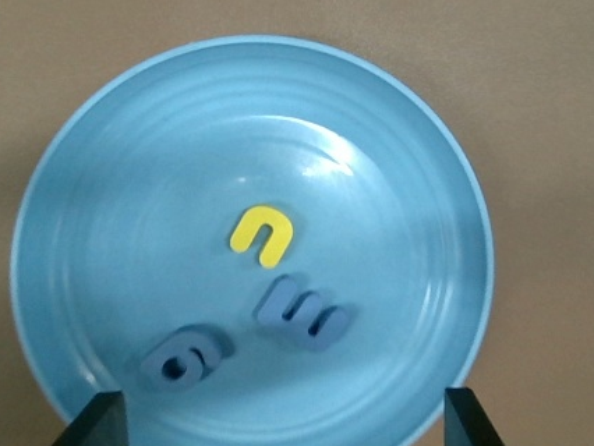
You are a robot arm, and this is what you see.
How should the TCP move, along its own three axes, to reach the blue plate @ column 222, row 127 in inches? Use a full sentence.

For the tool tip to get to the blue plate, move it 1.2 inches left, 3.2 inches up and 3.1 inches forward.

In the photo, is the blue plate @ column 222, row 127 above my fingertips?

Yes.

